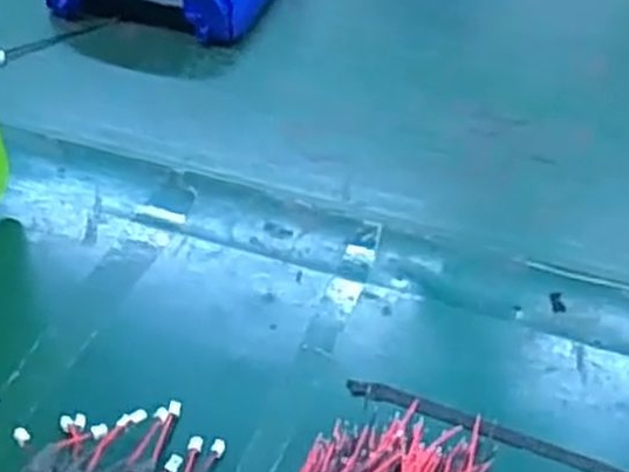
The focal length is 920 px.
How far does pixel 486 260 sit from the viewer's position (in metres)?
0.547

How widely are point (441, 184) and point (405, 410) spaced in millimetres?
198

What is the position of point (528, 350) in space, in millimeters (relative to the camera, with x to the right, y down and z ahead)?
(113, 61, 497)

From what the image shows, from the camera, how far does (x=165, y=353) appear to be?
0.488 meters

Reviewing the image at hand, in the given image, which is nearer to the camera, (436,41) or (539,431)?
(539,431)

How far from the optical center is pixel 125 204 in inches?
22.51

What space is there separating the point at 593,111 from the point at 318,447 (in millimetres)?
340

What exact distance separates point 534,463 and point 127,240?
0.263 m

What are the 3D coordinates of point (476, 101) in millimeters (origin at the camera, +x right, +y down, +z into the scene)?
(115, -96, 673)

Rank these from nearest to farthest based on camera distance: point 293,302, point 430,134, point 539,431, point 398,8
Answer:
point 539,431 < point 293,302 < point 430,134 < point 398,8

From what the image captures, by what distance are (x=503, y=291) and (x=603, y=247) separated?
7.4cm

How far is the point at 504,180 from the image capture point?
0.609m

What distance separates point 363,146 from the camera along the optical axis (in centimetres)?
63.4

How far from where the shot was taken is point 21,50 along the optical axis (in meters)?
0.697

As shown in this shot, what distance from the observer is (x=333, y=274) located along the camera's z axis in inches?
21.03

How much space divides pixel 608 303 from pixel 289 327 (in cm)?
17.6

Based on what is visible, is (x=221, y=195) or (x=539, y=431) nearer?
(x=539, y=431)

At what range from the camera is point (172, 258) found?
1.771 ft

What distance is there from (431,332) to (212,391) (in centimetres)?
12.4

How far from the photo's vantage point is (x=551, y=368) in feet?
1.605

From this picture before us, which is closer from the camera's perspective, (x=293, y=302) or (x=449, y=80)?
(x=293, y=302)

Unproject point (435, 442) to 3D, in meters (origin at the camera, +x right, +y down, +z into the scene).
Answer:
(0.057, 0.098, 0.442)

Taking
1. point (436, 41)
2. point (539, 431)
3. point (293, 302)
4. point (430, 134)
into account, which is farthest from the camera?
point (436, 41)
